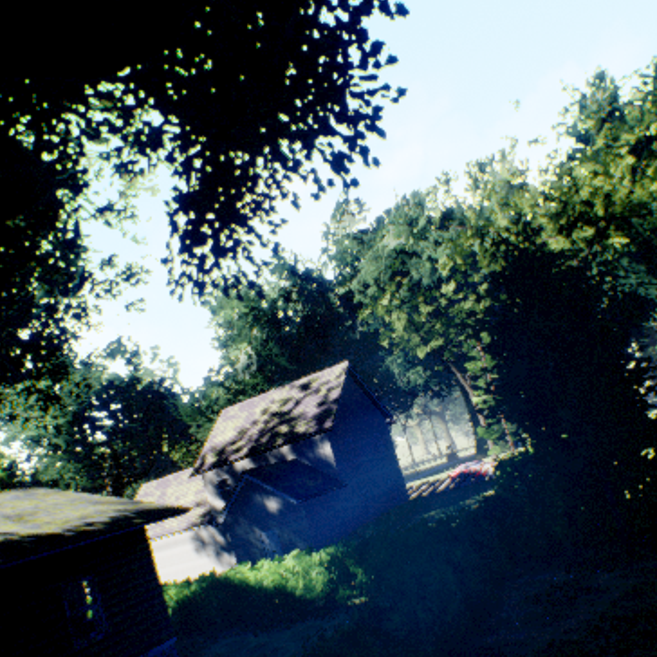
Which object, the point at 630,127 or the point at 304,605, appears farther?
the point at 630,127

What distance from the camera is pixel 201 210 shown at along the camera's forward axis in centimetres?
1482

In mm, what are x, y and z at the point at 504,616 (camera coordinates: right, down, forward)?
(4027, 6602, 12280)

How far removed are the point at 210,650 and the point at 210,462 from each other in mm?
22240

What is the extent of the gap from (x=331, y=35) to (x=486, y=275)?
57.5 m

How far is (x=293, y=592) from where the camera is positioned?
18768 millimetres

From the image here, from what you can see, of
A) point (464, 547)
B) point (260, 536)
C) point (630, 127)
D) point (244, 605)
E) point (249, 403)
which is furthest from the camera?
point (630, 127)

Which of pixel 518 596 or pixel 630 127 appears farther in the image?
pixel 630 127

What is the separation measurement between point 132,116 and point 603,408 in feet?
39.1

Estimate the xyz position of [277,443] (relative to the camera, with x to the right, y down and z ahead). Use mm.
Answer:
(-3298, 7453, 36448)

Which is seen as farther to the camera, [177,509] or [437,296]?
[437,296]

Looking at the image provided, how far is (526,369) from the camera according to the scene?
1477cm

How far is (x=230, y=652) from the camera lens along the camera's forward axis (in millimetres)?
16280

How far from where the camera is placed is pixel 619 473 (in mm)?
16470

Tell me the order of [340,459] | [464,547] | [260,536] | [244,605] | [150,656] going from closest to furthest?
[464,547]
[150,656]
[244,605]
[260,536]
[340,459]

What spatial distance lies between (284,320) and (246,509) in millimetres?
50764

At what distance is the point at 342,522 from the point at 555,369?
70.7 ft

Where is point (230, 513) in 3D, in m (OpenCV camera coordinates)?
(-5.59, 10.55, 31.79)

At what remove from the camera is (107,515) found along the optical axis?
15548mm

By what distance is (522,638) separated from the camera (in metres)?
10.7

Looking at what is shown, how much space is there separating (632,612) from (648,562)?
3.34m

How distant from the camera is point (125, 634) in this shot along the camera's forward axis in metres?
14.5

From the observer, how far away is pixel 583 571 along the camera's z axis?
45.4 ft
